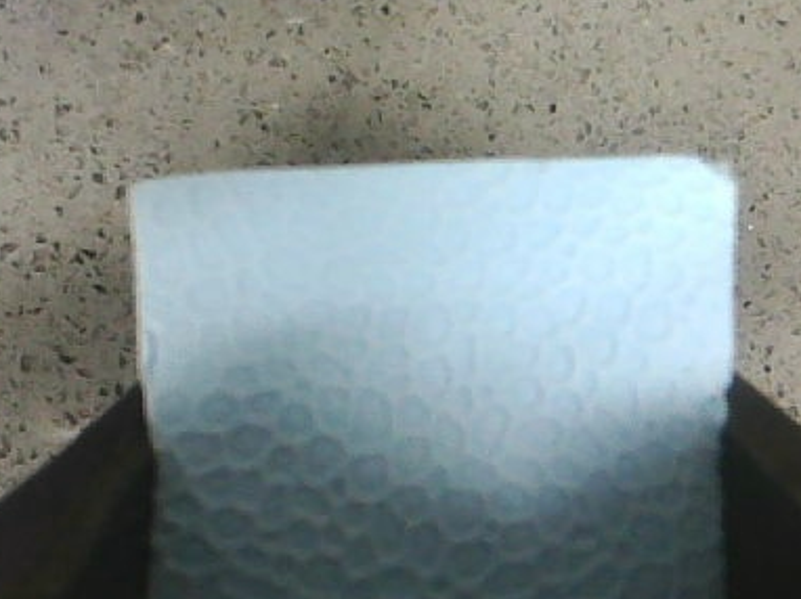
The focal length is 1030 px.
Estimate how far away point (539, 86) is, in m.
0.25
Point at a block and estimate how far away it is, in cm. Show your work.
Location: (435, 382)
Opposite edges: (158, 453), (718, 453)
Size in the image = 718 − 158 = 560 px
True size ≈ 5.4 cm
Distance = focal length × true size ÷ size in the image = 1030 × 5.4 ÷ 560 = 9.9 cm
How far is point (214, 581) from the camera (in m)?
0.10
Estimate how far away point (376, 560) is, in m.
0.10
